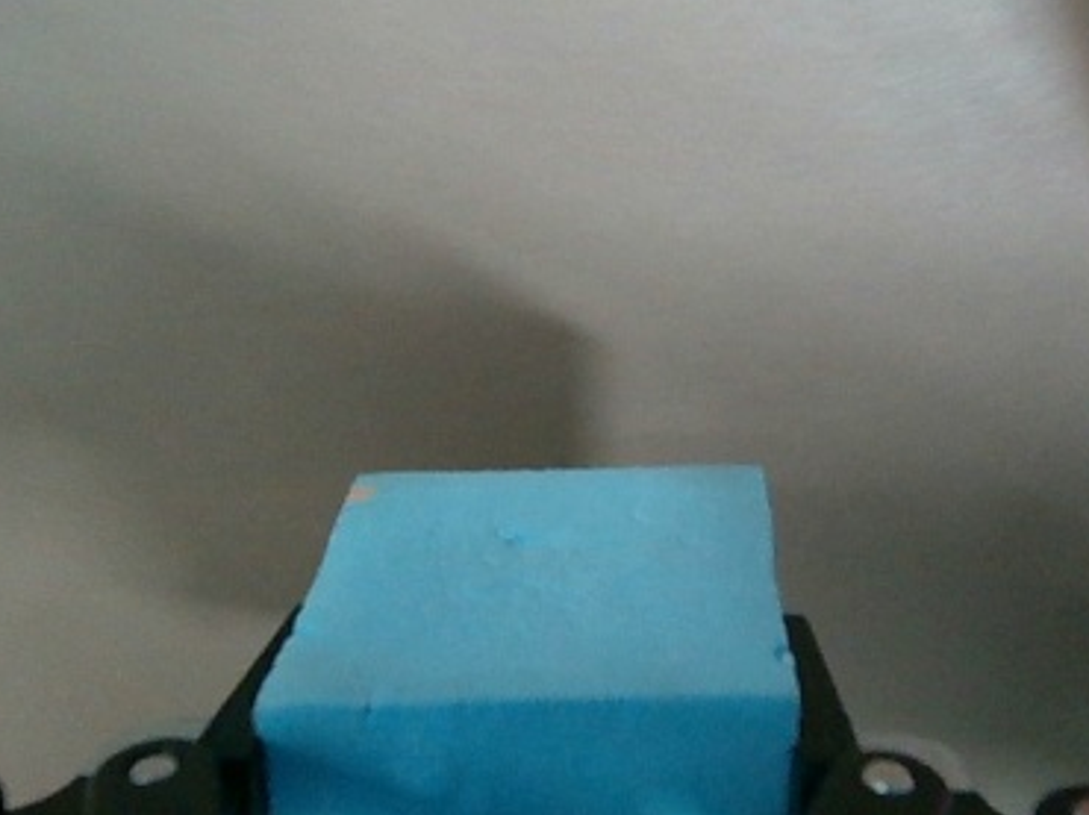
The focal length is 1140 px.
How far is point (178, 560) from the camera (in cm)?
22.5
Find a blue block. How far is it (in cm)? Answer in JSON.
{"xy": [525, 716], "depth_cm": 12.1}
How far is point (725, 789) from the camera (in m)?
0.12
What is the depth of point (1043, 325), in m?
0.23
